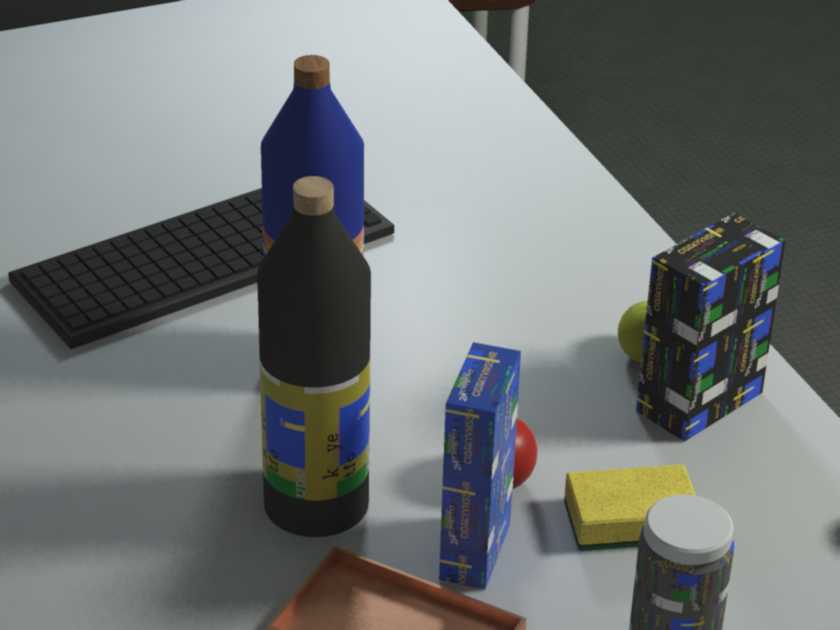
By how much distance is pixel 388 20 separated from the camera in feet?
7.939

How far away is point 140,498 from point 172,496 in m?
0.027

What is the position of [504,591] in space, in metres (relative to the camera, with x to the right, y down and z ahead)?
(0.067, 0.220, 1.631)

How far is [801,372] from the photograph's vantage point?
3.294 metres

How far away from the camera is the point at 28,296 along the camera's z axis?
6.326ft

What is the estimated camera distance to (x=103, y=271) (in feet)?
6.408

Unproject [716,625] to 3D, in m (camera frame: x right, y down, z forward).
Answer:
(0.219, 0.230, 1.513)

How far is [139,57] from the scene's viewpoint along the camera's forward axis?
7.649 feet

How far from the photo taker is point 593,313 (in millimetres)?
1943

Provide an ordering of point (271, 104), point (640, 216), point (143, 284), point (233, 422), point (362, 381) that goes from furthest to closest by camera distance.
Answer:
point (271, 104) > point (640, 216) > point (143, 284) > point (233, 422) > point (362, 381)

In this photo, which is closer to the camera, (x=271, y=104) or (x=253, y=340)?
(x=253, y=340)

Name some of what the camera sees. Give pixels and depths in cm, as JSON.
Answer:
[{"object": "sponge", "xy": [618, 502], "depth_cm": 167.4}, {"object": "keyboard", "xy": [155, 269], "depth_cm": 195.7}]

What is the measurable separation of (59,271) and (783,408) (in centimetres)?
69.1

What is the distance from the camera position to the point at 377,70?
231.9 centimetres

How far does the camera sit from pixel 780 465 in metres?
1.766

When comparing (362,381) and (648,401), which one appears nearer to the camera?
(362,381)

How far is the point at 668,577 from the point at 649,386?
344 mm

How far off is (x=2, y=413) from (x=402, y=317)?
384mm
